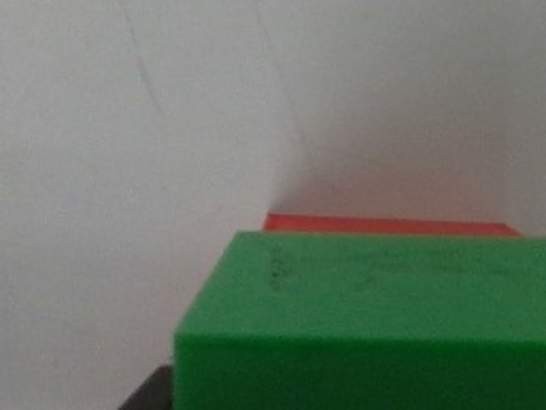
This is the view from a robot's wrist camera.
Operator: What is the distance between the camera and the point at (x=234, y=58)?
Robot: 19.2 centimeters.
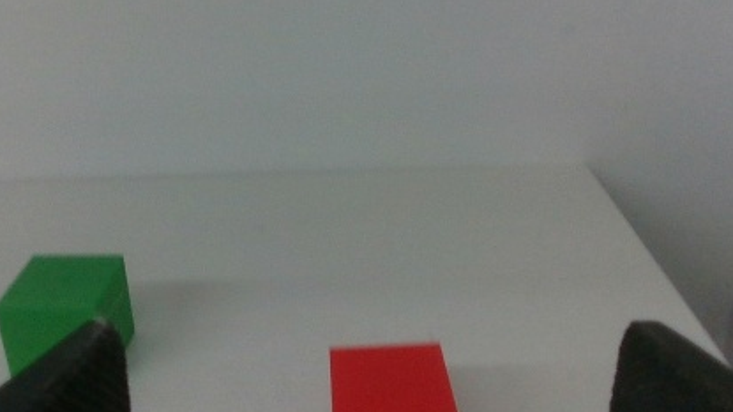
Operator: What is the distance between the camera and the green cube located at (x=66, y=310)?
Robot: 38.5 centimeters.
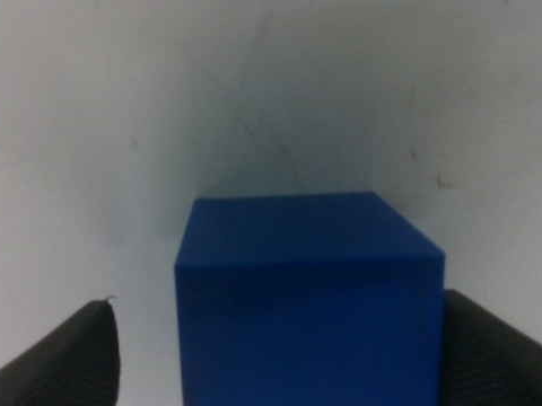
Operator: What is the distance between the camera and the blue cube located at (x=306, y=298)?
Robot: 9.9 centimeters.
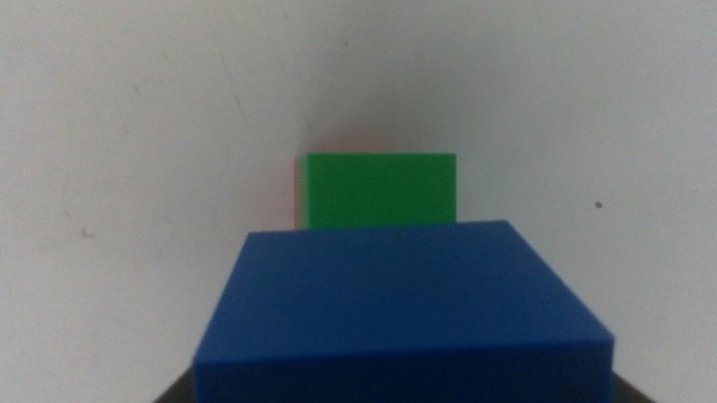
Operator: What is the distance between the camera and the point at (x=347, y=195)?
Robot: 20.3 centimeters.
